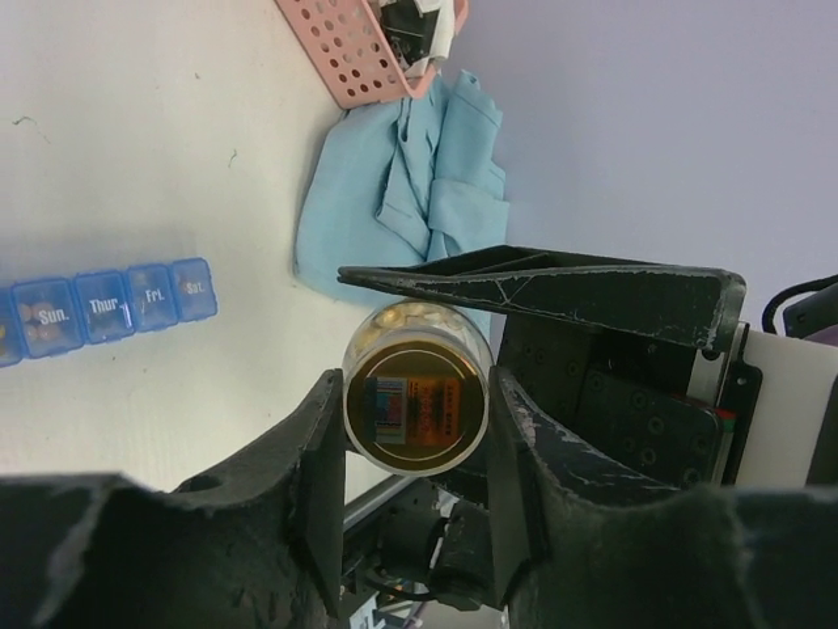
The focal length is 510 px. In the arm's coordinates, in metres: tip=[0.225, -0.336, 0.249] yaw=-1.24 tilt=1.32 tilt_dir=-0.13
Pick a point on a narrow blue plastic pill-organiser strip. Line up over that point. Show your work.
Narrow blue plastic pill-organiser strip: pixel (50, 315)
Going straight down, the gripper lands at: (35, 391)
Gap right in the picture ≈ -0.007 m, after correcting for the viewing angle (in raw pixels, the point is right of the landing spot)
Gap up in the picture ≈ 0.037 m
Picture right, in the arm's axes = (cos(yaw), sin(yaw)) = (cos(-1.24), sin(-1.24)) = (0.325, -0.946)
Picture up, in the arm's axes = (-sin(yaw), cos(yaw)) = (0.946, 0.325)
Move = gap right × picture right + gap up × picture up = -0.007 × (0.325, -0.946) + 0.037 × (0.946, 0.325) = (0.033, 0.019) m
New position = tip + move = (0.225, -0.336) + (0.033, 0.019) = (0.258, -0.317) m
Length of the move = √(0.033² + 0.019²) = 0.038 m
Lined up already (within 0.02 m)? 0.038 ≥ 0.02, so no
